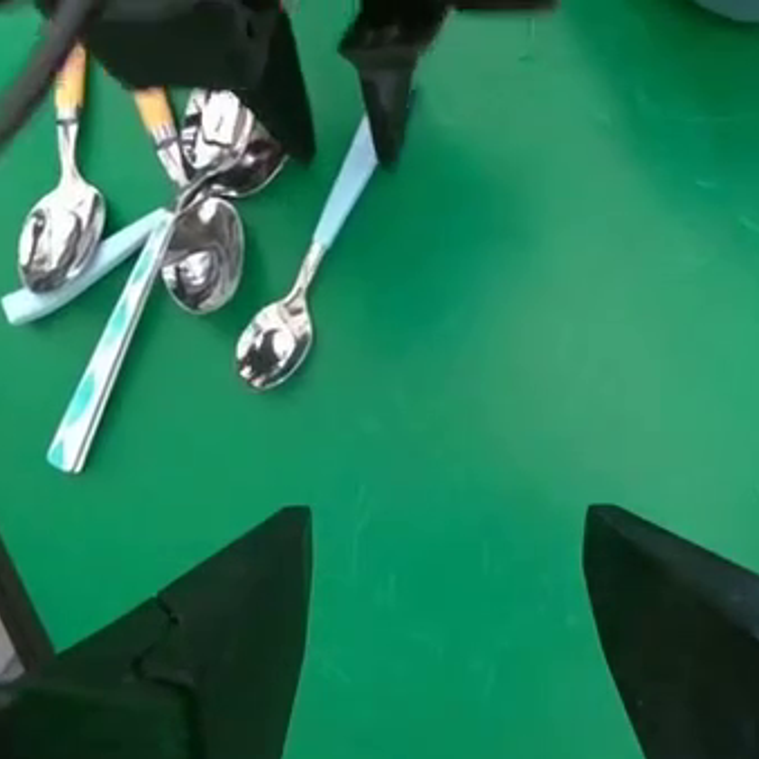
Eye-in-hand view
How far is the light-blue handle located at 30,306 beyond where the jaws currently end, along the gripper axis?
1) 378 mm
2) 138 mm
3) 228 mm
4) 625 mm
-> 3)
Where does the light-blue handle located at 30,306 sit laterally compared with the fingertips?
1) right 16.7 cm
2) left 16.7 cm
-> 2)
